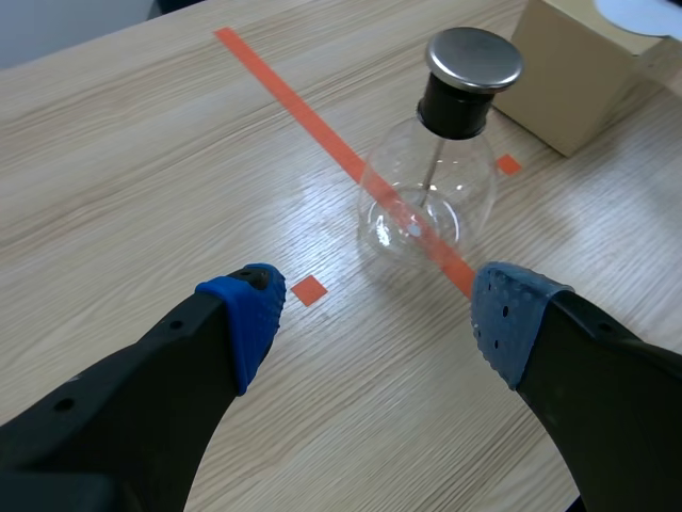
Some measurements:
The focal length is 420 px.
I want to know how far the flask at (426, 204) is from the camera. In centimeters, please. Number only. 26.4
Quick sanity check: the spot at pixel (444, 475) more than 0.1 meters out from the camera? yes
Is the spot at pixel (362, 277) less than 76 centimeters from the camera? yes
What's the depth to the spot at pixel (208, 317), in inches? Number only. 3.8
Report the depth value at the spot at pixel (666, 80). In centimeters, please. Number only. 40.7
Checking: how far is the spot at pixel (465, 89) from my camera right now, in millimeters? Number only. 197
